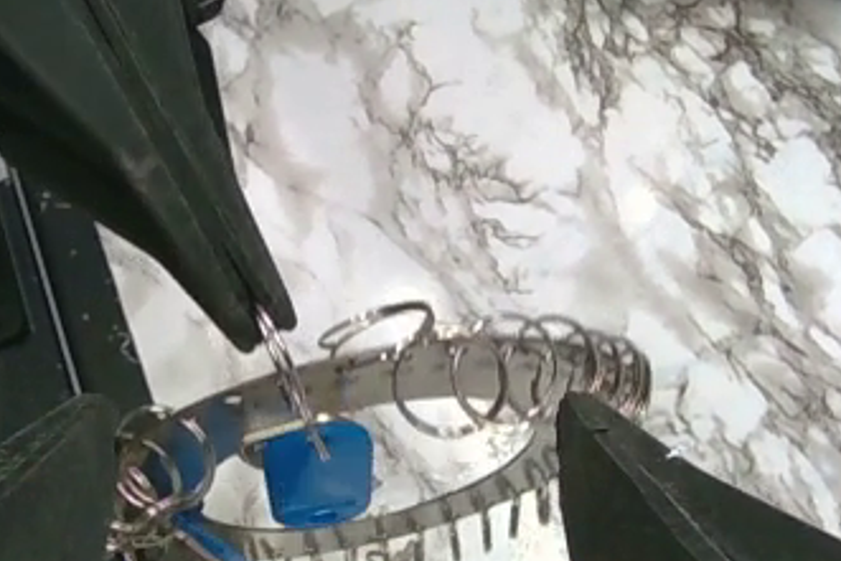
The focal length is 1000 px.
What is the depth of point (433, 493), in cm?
47.3
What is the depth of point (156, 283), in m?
0.548
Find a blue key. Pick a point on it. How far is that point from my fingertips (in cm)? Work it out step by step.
Where the fingertips would meet: at (331, 416), depth ≈ 14.9 cm
Blue key: at (318, 493), depth ≈ 18.8 cm
Forward = object depth - fingertip depth = 18.8 - 14.9 = 3.9 cm
Right of the fingertips ≈ -0.4 cm
Down from the fingertips ≈ 2.0 cm
Distance = √(forward² + right² + down²) = √(3.9² + (-0.4)² + 2.0²) = 4.4 cm
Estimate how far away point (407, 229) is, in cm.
54.4
